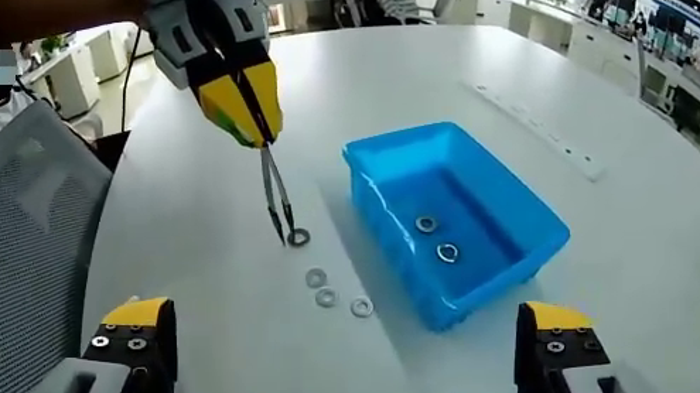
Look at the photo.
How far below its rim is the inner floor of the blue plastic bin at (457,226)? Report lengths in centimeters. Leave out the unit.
5.0
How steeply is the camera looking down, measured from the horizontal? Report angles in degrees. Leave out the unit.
45
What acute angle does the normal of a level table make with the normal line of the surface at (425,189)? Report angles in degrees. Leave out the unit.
2
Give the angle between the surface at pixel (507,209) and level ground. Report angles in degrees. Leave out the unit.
82
